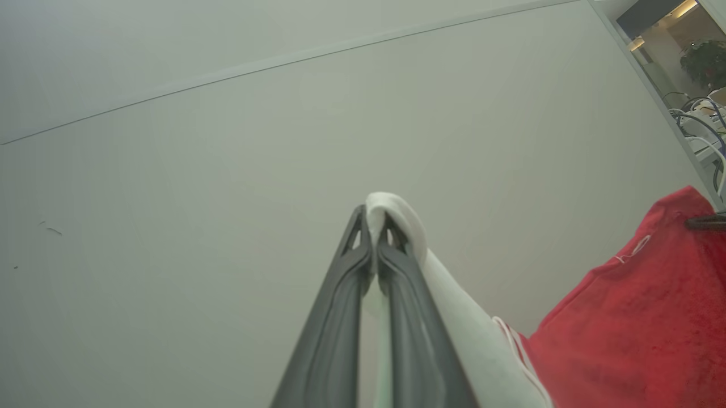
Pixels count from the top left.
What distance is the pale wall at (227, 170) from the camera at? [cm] It's 48.2 centimetres away.
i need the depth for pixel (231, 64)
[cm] About 55.3 centimetres.
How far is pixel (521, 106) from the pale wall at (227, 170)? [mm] I get 599 millimetres.
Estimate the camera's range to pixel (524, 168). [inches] It's roughly 21.5 inches from the lens.
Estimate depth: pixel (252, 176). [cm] 48.5 centimetres, roughly.
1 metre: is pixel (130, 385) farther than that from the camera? no
